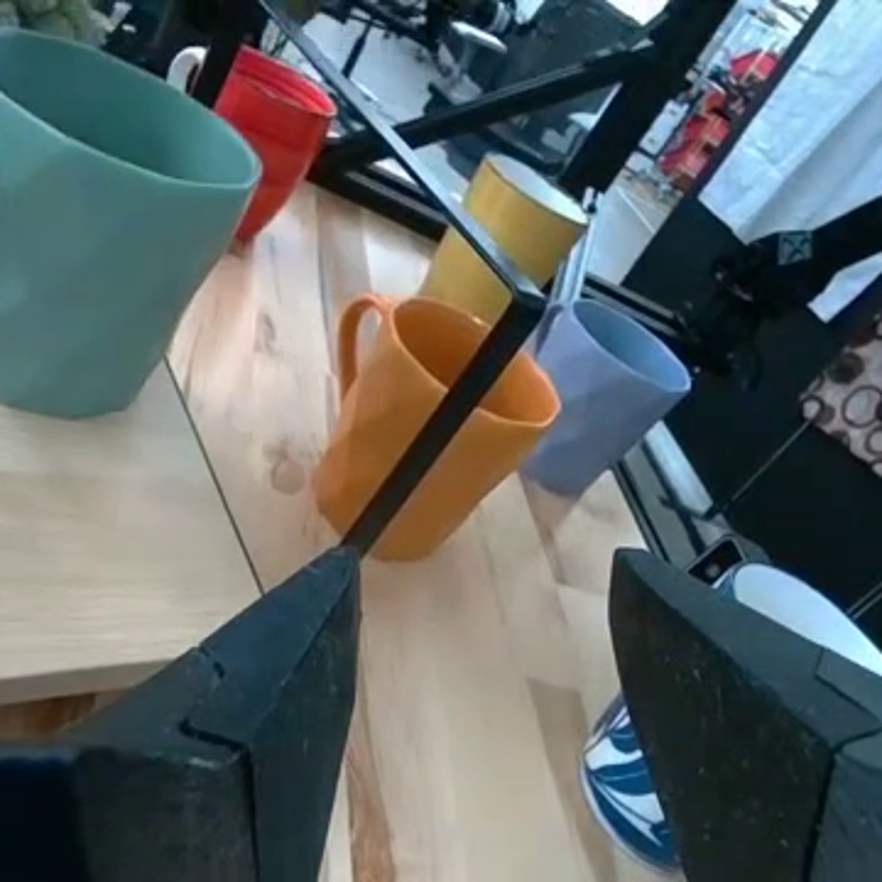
Prompt: Seen from my wrist camera, is the teal mug at <101, 184> above or below my line, and how far in cm? Tell me briefly.
Response: Around 4.9 cm up, I think.

Prompt: How far is the teal mug at <101, 184> from where the picture was taken in cm? Tell me briefly.
Response: 22.5 cm from the camera.

Prompt: The red mug at <280, 109>: how far above or below the gripper axis, as the wrist camera sees it in cm? Tell me briefly.
Response: 8.5 cm up relative to the gripper axis.

Prompt: What's the left-right separation from the fingertips to the red mug at <280, 109> in cm? Tell me briefly.
Response: That's 10.0 cm left.

Prompt: How far the fingers are from the orange mug at <432, 334> in cm? Tell me briefly.
Response: 27.9 cm in a straight line.

Prompt: What's the forward offset of the red mug at <280, 109> from the fingertips along the tool axis in cm? Tell me briefly.
Response: About 42.7 cm.

Prompt: lateral offset of the teal mug at <101, 184> from the gripper fingers in cm? Tell me briefly.
Response: 10.3 cm left, more or less.

